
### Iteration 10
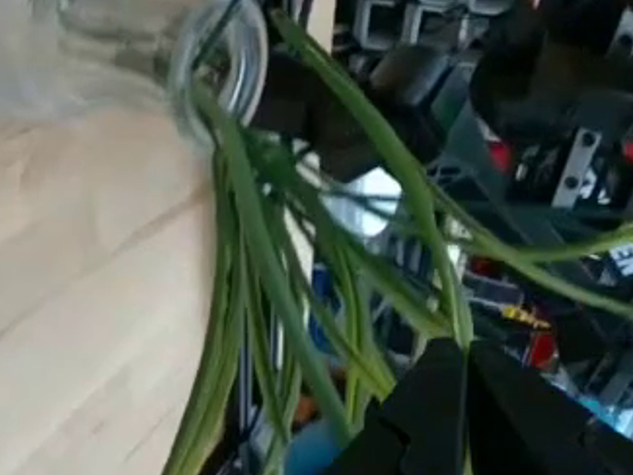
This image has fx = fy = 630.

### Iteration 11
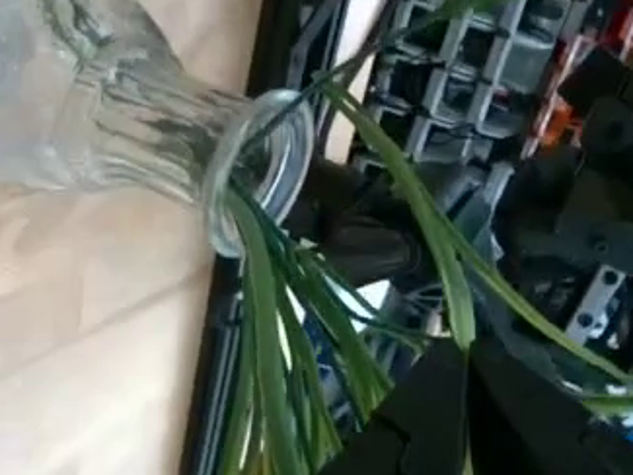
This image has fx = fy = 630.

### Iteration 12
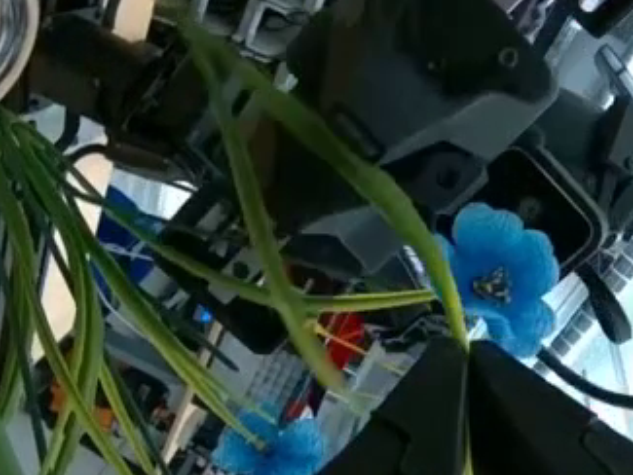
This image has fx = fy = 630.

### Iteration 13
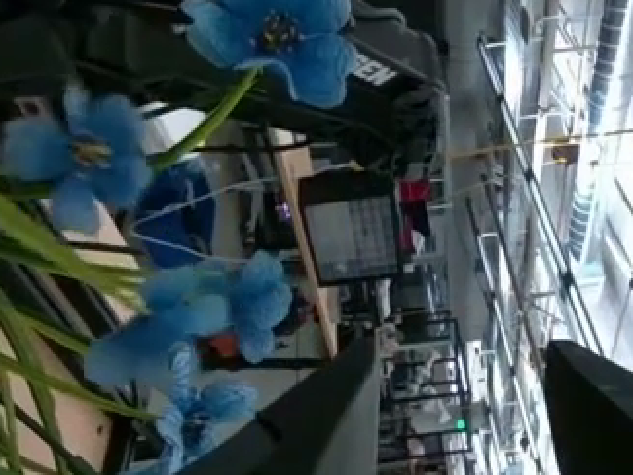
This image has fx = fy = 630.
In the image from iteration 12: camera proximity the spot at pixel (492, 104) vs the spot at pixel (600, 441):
The spot at pixel (600, 441)
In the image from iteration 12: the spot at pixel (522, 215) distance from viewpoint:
22 cm
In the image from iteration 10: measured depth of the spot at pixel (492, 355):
9 cm
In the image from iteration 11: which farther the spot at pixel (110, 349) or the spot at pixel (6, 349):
The spot at pixel (110, 349)
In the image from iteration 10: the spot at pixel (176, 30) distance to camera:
19 cm
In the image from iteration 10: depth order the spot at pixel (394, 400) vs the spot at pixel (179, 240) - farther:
The spot at pixel (179, 240)
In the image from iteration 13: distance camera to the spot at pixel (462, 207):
525 cm
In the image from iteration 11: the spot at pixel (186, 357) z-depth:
33 cm
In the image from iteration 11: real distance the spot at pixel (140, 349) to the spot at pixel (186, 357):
4 cm
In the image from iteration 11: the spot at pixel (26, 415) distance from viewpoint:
26 cm
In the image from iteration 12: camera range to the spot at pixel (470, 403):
9 cm
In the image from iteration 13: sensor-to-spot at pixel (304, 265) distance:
282 cm
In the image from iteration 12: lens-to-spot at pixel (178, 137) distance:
40 cm
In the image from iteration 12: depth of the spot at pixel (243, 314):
23 cm
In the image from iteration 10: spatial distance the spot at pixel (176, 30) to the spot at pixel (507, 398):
15 cm
